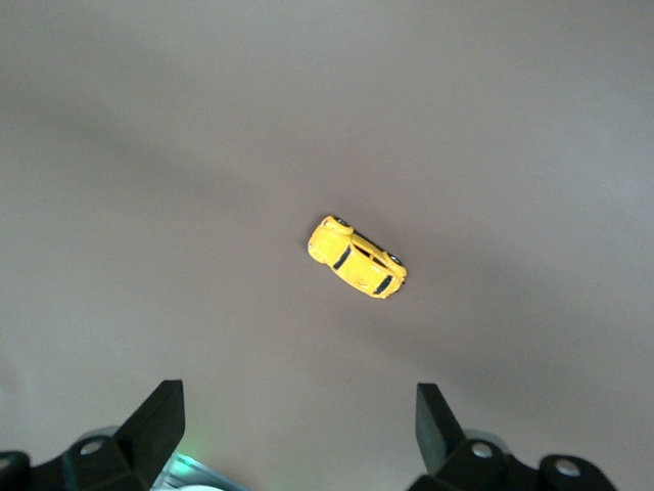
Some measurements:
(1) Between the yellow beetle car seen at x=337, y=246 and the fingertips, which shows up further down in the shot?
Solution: the fingertips
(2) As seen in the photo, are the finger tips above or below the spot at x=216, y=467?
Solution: above
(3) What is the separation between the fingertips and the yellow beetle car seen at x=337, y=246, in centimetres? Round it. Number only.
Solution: 24
